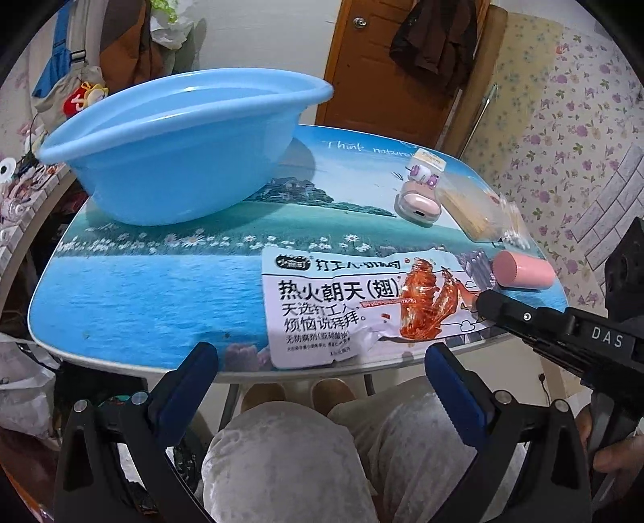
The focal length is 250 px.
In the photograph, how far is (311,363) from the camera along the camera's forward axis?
121 millimetres

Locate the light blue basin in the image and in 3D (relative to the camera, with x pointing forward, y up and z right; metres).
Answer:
(180, 160), at (0.104, 0.058, -0.073)

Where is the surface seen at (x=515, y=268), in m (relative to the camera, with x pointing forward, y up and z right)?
(0.168, 0.003, 0.170)

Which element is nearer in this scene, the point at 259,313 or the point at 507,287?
the point at 259,313

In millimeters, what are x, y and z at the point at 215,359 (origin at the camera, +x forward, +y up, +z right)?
(101, -40, -48)

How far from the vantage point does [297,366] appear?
0.119 metres

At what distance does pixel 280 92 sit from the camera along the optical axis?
0.211 meters

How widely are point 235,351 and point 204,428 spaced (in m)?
0.584

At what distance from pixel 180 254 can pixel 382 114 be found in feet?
5.346

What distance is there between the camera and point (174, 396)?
0.063m

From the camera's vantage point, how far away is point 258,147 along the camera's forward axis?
0.132 m

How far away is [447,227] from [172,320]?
0.250m

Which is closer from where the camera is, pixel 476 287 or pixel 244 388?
pixel 476 287

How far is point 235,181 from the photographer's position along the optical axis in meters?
0.146

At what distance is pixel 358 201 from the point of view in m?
0.221

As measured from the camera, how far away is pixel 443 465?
13.7 centimetres

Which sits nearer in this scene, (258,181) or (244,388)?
(258,181)

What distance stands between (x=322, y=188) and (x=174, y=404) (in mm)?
209

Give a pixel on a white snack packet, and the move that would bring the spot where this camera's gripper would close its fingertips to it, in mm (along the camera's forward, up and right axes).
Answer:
(329, 305), offset (15, 15, 5)

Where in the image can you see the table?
(140, 289)
